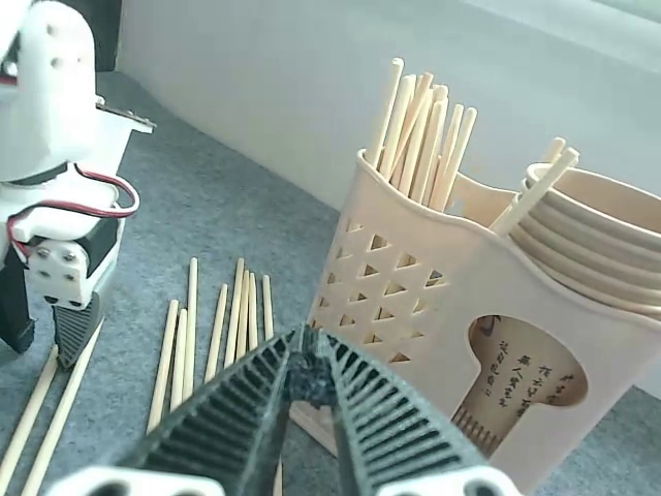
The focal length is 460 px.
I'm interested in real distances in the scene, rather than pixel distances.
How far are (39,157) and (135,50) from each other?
1.850ft

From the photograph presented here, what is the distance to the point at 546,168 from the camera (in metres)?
0.20

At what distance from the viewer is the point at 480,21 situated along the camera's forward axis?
41.8 cm

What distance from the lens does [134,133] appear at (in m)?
0.54

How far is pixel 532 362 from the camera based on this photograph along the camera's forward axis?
7.60 inches

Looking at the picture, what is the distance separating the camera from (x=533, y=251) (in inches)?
6.97

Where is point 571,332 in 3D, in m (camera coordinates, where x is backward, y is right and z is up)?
(-0.173, 0.085, -0.031)

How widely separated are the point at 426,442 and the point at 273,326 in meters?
0.26

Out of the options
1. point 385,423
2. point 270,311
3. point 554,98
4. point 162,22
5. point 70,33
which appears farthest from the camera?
point 162,22

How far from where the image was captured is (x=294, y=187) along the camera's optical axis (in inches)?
21.99

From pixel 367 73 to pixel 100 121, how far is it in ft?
1.05

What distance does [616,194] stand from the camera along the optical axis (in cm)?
21.1

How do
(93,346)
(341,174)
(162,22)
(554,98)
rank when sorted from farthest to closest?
(162,22)
(341,174)
(554,98)
(93,346)

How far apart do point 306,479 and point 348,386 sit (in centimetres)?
16.6

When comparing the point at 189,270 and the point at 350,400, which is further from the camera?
the point at 189,270

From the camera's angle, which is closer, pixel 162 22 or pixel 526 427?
pixel 526 427

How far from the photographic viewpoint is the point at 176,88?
629 millimetres

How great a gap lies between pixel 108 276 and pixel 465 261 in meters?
0.17

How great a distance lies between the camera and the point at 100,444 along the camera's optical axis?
0.730 ft

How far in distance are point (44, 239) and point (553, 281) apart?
7.78 inches

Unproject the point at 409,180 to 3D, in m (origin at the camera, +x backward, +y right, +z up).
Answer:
(-0.237, 0.035, 0.035)

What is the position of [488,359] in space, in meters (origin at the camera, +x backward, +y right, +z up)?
(-0.207, 0.065, -0.049)
